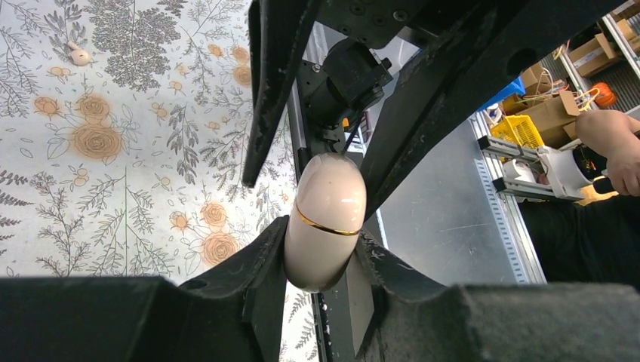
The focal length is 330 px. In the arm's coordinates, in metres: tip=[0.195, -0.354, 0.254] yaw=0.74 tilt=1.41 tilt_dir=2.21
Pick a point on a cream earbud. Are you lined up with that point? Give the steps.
Cream earbud: at (330, 203)
Going straight down, the gripper lands at: (316, 225)
Gap right in the image ≈ -0.023 m (as if seen from straight overhead; perspective puts the point's pixel right of the landing spot)
Gap up in the image ≈ -0.014 m (as if seen from straight overhead; perspective puts the point's pixel above the landing spot)
Image right, in the arm's axes = (cos(yaw), sin(yaw)) = (cos(0.74), sin(0.74)) = (0.738, 0.674)
Image up, in the arm's axes = (-sin(yaw), cos(yaw)) = (-0.674, 0.738)
Move = gap right · image right + gap up · image up = -0.023 · (0.738, 0.674) + (-0.014) · (-0.674, 0.738) = (-0.008, -0.026) m
Goal = tip + move = (0.195, -0.354) + (-0.008, -0.026) = (0.187, -0.380) m
Length of the move = √((-0.008)² + (-0.026)²) = 0.027 m
Lined up (within 0.02 m)? 0.027 ≥ 0.02, so no
